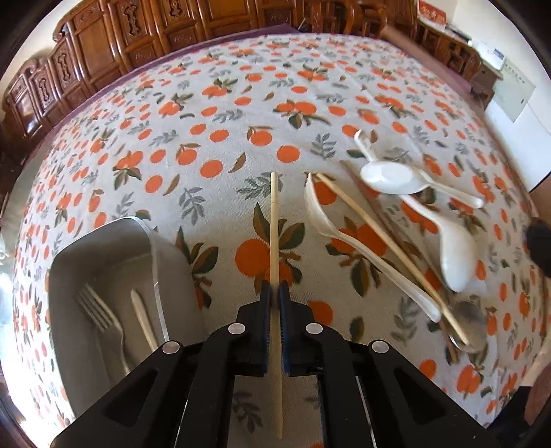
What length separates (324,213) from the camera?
0.498 feet

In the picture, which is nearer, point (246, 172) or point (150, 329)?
point (150, 329)

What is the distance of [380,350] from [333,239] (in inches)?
3.74

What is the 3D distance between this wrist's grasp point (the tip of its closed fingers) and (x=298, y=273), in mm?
22

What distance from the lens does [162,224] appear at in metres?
0.162

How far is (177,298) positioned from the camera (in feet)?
0.343

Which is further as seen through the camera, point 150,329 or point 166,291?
point 150,329

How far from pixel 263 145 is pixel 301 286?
131 mm

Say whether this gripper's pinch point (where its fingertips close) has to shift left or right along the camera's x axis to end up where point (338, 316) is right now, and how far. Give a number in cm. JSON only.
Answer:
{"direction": "right", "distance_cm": 4.2}

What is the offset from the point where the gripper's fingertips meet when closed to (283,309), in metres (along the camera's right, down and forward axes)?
(0.004, 0.001, -0.035)

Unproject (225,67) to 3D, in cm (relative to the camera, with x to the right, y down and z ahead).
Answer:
(-8.4, -28.1, 26.9)

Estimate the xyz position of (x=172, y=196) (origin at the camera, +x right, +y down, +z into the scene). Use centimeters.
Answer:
(-9.2, -3.4, 17.2)

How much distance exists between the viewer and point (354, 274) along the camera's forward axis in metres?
0.140

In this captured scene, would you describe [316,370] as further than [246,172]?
No

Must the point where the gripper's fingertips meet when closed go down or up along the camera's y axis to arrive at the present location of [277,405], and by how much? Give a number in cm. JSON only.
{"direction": "down", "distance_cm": 7.9}

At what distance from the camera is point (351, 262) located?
143 mm

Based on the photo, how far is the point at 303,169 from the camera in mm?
174

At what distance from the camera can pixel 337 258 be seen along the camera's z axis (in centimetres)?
14.5

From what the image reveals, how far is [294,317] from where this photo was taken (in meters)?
0.090

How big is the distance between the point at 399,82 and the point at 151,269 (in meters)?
0.437

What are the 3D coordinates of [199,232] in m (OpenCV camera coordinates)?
(-0.058, -0.002, 0.157)

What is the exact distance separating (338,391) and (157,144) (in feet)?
0.873

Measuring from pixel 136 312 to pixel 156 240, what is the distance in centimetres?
7.7

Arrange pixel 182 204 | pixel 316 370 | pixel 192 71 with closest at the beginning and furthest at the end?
pixel 316 370 → pixel 182 204 → pixel 192 71

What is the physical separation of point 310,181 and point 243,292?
99mm

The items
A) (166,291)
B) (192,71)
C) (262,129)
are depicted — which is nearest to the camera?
(166,291)

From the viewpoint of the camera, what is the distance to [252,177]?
0.173m
